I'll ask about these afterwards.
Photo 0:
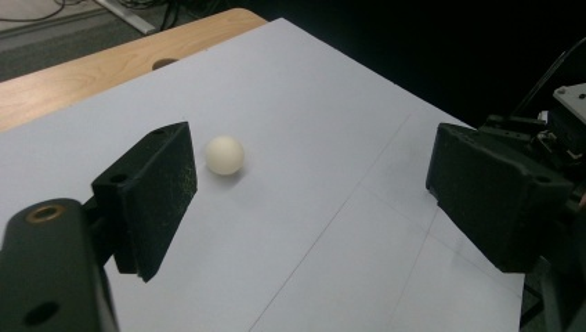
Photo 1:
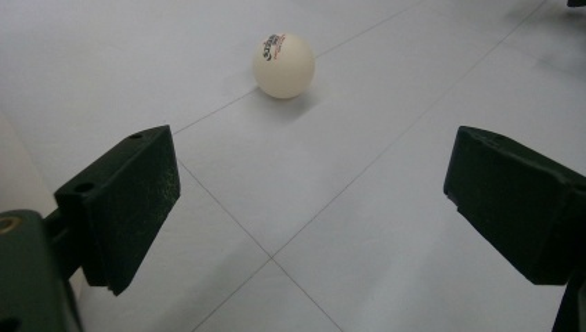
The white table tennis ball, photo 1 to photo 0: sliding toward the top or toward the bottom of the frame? Toward the bottom
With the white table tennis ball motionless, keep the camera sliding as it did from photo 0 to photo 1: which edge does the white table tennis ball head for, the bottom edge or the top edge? The top edge
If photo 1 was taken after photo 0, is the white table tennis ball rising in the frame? Yes
